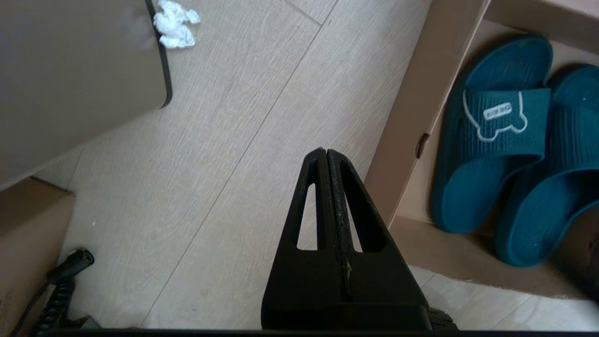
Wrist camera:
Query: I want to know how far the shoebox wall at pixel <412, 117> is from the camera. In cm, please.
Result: roughly 36.8 centimetres
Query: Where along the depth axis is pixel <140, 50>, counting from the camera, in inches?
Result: roughly 13.6 inches
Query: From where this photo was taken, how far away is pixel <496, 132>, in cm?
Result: roughly 37.5 centimetres
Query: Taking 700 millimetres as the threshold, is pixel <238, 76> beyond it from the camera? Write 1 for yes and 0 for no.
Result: 0
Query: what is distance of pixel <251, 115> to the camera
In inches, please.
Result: roughly 17.4 inches
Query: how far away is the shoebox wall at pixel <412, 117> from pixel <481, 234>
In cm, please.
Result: roughly 28.9 centimetres
